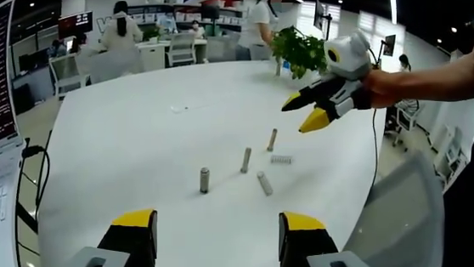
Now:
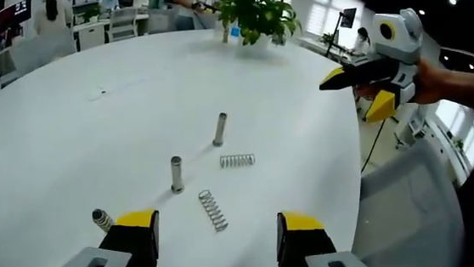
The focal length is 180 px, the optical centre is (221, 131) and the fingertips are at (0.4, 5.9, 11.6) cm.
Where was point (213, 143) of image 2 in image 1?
[267, 149]
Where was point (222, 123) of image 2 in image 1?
[274, 136]
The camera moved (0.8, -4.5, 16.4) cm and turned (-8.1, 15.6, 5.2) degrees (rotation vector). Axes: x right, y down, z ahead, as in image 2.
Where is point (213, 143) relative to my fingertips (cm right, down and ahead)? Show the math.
Match in image 1: (267, 149)
Lens distortion: small
With the camera's turn undone = (267, 149) rotated by (8.1, -15.6, -5.2) degrees = (217, 121)
Parallax in y = 121 − 143 = -22 px
Pixels from centre = 121 − 131 = -10 px
Depth = (focal length × move down − pixels from centre × move ahead) / parallax = (180 × (-4.5) − (-10) × 16.4) / (-22) = (-810 − (-164)) / (-22) = -646 / (-22) = 29.4 cm
Right of the camera = (x − centre x) × depth / focal length = (213 − 221) × 29.4 / 180 = -1.3 cm
Down from the camera = (y − centre y) × depth / focal length = (143 − 131) × 29.4 / 180 = 2.0 cm
Offset = (right, down, depth) − fingertips = (-1.3, 2.0, 29.4) − (0.4, 5.9, 11.6) = (-1.7, -3.9, 17.8) cm
Would closing now pinch that exact spot? no
